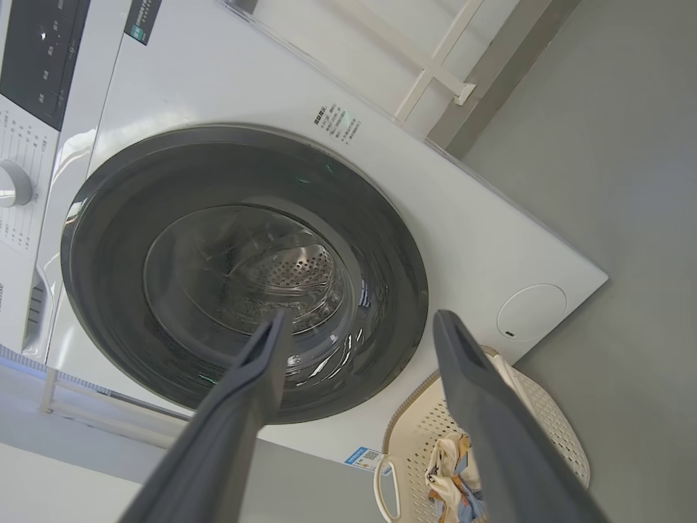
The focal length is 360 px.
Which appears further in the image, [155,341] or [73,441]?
[73,441]

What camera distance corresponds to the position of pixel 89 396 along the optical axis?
1.497 meters

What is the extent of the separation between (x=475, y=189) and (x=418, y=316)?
175mm

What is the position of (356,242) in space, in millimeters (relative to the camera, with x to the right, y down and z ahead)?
(10, -24, 434)

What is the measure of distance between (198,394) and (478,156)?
3.131 ft

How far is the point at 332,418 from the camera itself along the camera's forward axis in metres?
0.640

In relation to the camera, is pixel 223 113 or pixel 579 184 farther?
pixel 579 184

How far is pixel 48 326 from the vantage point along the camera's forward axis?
0.511m

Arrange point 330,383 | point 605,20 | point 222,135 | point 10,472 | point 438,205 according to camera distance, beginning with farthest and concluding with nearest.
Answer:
point 10,472 → point 605,20 → point 330,383 → point 438,205 → point 222,135

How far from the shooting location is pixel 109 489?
140.7 centimetres

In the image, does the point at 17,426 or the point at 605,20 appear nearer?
the point at 605,20

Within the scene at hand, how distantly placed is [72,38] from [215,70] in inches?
5.50

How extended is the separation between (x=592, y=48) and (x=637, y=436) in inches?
33.19

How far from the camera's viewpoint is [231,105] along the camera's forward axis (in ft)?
1.235

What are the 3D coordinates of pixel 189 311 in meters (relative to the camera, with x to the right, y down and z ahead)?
(-0.238, 0.074, 0.545)

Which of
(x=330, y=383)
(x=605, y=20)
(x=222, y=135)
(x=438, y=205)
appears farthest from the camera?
(x=605, y=20)

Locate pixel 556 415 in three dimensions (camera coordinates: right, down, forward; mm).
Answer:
(271, 201, 467)

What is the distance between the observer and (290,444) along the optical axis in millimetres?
672

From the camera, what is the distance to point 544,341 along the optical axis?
0.585m

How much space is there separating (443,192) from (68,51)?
420mm

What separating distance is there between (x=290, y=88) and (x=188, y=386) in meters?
0.453

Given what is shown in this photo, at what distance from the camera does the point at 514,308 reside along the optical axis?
20.92 inches

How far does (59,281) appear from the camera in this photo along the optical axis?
0.472 meters
